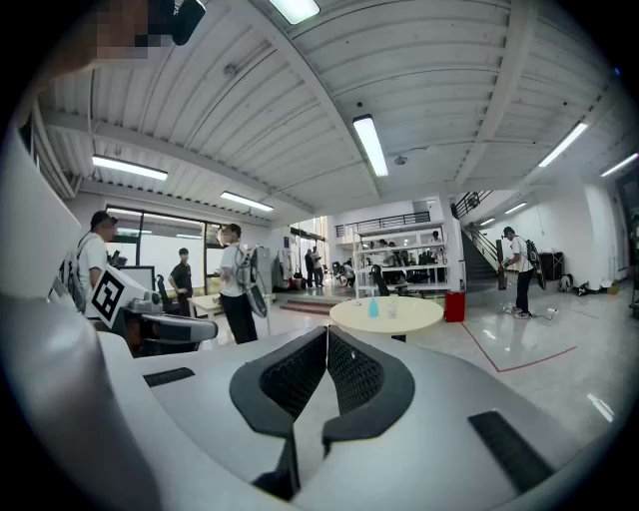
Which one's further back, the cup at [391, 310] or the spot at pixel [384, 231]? The spot at pixel [384, 231] is farther.
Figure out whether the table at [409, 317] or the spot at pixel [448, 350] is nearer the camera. The table at [409, 317] is in front.
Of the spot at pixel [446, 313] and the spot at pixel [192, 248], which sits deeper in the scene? The spot at pixel [192, 248], it's more distant.
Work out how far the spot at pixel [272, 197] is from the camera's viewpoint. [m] Approximately 3.12 m.
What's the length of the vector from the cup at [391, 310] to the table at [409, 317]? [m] Around 0.14 m, point to point.
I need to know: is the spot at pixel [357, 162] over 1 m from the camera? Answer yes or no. Yes
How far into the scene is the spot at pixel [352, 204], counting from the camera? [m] Depth: 3.81 m.
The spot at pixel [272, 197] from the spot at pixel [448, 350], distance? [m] Around 4.09 m.
